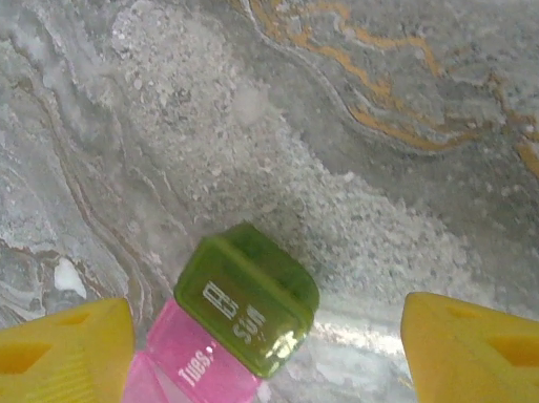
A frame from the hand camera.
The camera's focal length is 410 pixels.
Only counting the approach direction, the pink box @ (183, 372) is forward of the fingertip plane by 0.9 in.
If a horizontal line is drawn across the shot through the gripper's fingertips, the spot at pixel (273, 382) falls below it.
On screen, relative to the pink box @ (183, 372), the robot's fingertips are higher.
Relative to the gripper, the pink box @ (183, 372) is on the left.
